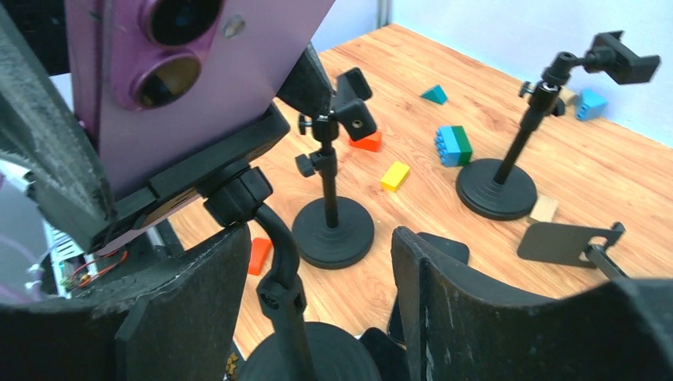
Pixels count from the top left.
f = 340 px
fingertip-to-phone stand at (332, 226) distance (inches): 12
